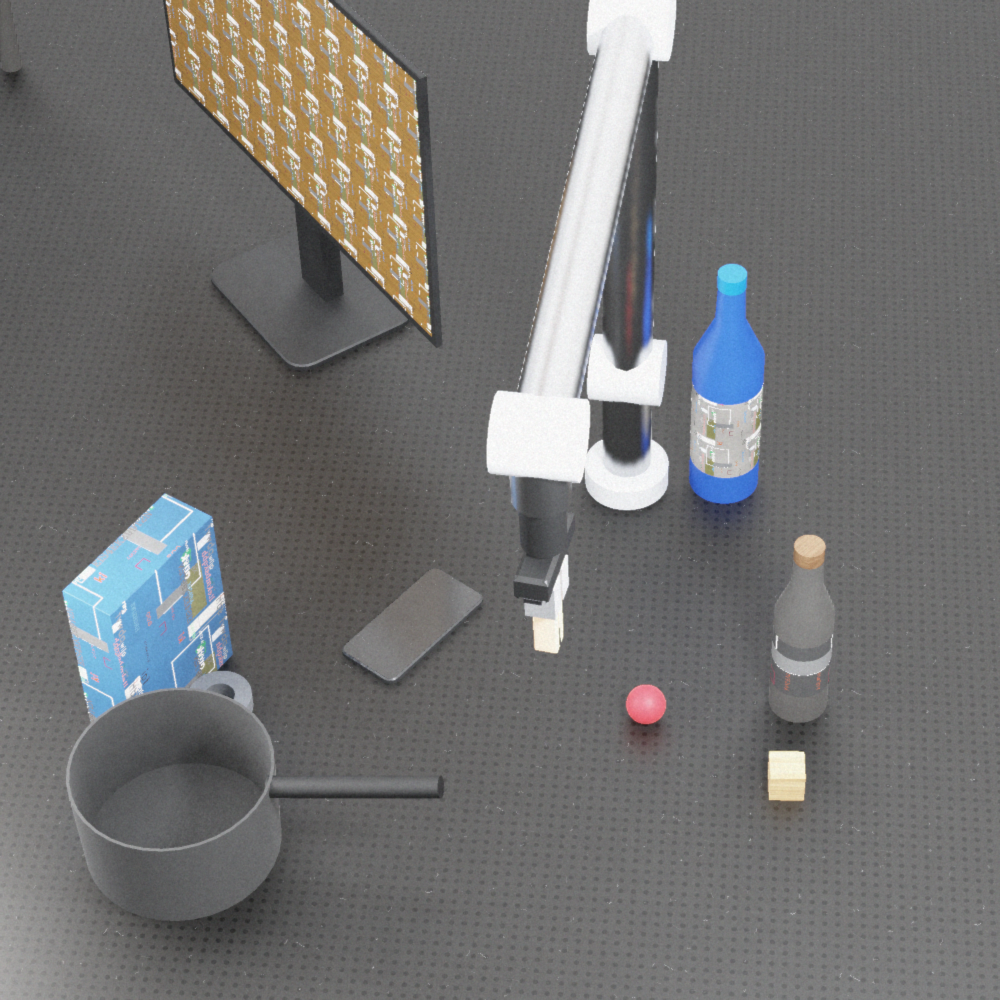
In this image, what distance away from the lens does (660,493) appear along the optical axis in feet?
9.801

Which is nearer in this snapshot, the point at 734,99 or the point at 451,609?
the point at 451,609

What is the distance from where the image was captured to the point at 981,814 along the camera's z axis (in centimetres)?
268.1

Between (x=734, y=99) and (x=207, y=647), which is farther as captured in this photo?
(x=734, y=99)

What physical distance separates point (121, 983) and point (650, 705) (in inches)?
23.41

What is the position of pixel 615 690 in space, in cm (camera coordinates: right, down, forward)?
(11.9, 19.7, 280.6)

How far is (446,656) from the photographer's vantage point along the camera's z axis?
9.333ft

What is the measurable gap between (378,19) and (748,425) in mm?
1011

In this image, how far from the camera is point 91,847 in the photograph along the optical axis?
2.588m

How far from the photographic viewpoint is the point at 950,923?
2592 millimetres

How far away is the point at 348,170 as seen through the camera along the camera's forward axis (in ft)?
9.726

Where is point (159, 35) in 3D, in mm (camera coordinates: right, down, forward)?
(-454, -619, 3623)

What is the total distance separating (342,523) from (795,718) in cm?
55.8

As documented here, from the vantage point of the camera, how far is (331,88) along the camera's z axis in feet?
9.540

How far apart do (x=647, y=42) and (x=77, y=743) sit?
864 mm

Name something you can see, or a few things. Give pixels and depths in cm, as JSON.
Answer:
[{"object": "box", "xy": [150, 608], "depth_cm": 267.4}, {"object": "pot", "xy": [190, 795], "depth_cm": 272.1}]

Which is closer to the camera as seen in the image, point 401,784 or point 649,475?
point 401,784

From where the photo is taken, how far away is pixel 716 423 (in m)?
2.904
